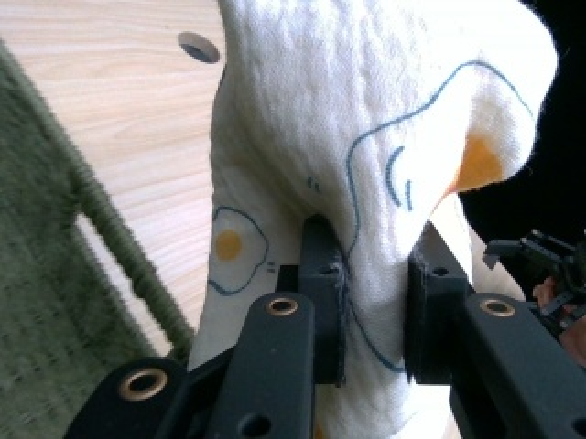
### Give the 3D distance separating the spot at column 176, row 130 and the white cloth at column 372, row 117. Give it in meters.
0.333 meters

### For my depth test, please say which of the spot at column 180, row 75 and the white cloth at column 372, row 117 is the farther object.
the spot at column 180, row 75

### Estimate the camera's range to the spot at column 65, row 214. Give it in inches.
8.1 inches

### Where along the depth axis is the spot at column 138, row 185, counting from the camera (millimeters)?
332 millimeters

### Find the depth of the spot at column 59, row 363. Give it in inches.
9.3 inches

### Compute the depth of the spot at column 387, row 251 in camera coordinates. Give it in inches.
3.4 inches

